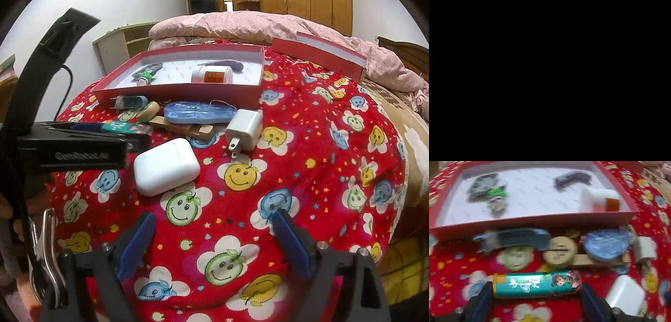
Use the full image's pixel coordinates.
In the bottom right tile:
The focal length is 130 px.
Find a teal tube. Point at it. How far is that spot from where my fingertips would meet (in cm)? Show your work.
Where the fingertips would meet: pixel (536, 283), depth ≈ 13.1 cm
Teal tube: pixel (537, 284), depth ≈ 11.0 cm
Ahead = object depth - fingertip depth = 11.0 - 13.1 = -2.1 cm
Right of the fingertips ≈ 0.1 cm
Down from the fingertips ≈ -0.5 cm
Straight-line distance = sqrt(ahead^2 + right^2 + down^2) = sqrt((-2.1)^2 + 0.1^2 + (-0.5)^2) = 2.2 cm
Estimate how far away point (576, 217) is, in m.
0.126
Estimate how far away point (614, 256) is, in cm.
11.8
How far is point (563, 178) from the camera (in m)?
0.178
